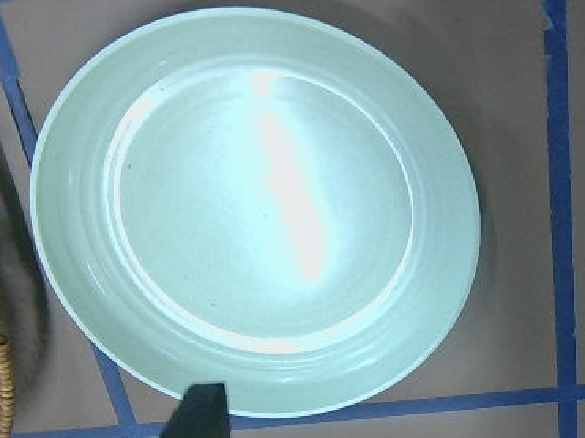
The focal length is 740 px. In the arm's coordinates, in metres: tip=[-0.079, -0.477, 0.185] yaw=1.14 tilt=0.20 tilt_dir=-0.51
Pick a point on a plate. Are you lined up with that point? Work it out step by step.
Plate: pixel (70, 252)
Spot straight below the gripper: (436, 153)
Error right in the picture ≈ -0.167 m
Error up in the picture ≈ -0.046 m
Picture right, in the arm's axes = (cos(yaw), sin(yaw)) = (cos(1.14), sin(1.14)) = (0.418, 0.909)
Picture up, in the arm's axes = (-sin(yaw), cos(yaw)) = (-0.909, 0.418)
Move = error right × picture right + error up × picture up = -0.167 × (0.418, 0.909) + (-0.046) × (-0.909, 0.418) = (-0.028, -0.171) m
New position = tip + move = (-0.079, -0.477) + (-0.028, -0.171) = (-0.107, -0.648) m
Length of the move = √((-0.028)² + (-0.171)²) = 0.173 m
Lined up (within 0.02 m)? 0.173 ≥ 0.02, so no
